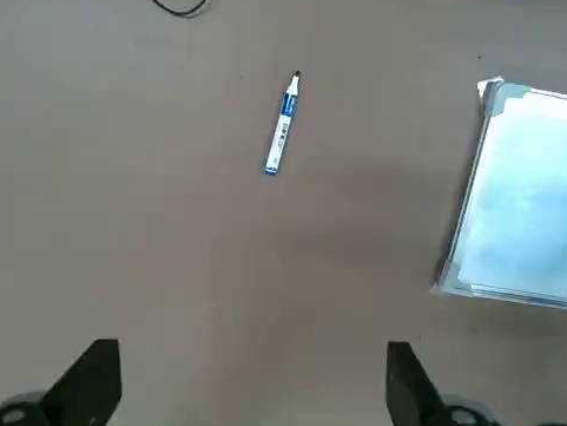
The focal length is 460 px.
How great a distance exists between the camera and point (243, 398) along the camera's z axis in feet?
2.265

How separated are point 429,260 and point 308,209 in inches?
7.48

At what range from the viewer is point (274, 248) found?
63.7 cm

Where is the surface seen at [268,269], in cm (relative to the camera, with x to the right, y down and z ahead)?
(-2.2, 7.9, 64.4)

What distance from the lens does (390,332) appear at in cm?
67.6

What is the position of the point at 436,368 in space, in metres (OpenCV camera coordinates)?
(0.231, 0.234, 0.695)

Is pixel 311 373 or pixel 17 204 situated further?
pixel 311 373

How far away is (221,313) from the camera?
2.152ft

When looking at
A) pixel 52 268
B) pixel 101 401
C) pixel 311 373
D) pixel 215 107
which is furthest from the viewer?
pixel 311 373

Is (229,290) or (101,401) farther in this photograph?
(229,290)

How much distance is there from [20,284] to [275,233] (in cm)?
36.1

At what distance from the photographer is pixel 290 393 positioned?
27.27 inches

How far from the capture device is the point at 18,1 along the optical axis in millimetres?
547

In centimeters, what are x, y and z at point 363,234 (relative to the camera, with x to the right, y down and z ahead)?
(11.1, 2.9, 63.9)

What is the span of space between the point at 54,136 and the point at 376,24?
43.9 cm

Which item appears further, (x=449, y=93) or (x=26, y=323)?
(x=26, y=323)

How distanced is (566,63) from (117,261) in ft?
2.163

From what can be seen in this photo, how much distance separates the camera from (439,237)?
2.118ft

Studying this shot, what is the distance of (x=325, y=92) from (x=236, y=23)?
143 mm

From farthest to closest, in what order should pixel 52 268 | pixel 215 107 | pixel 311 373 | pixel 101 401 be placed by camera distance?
pixel 311 373 > pixel 52 268 > pixel 215 107 > pixel 101 401

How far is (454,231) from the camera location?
2.115 ft

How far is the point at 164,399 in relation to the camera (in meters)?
0.684

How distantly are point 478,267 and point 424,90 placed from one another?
0.850 ft
